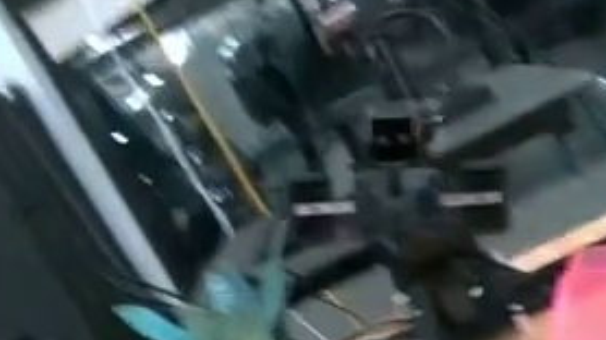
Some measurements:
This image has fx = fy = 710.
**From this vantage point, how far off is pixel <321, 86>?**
approximately 385.7 cm

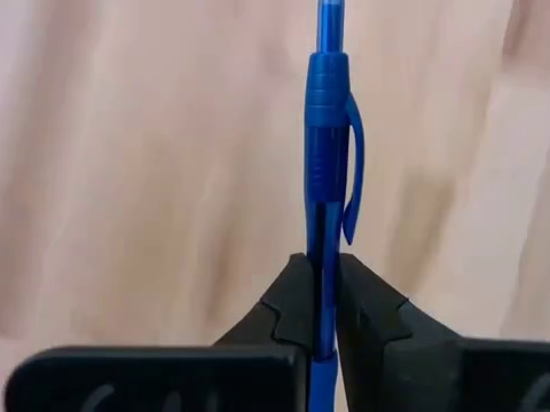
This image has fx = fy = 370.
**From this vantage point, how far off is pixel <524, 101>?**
approximately 20.2 cm

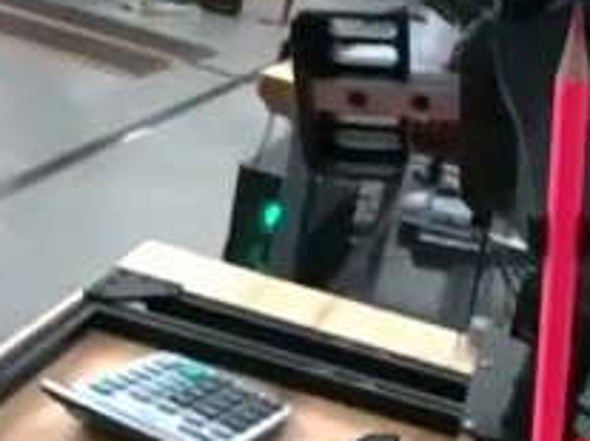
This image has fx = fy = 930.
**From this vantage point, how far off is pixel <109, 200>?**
approximately 343.4 cm

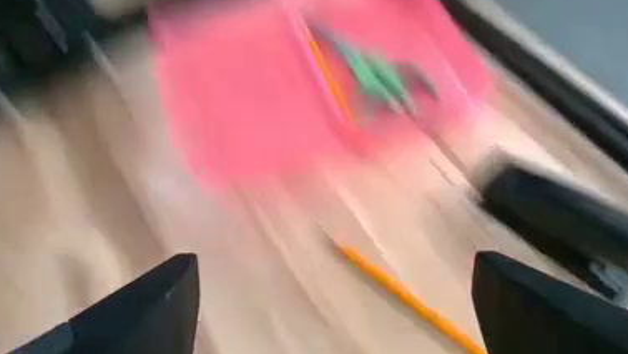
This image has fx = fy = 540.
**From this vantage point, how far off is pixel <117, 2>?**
approximately 60.2 cm

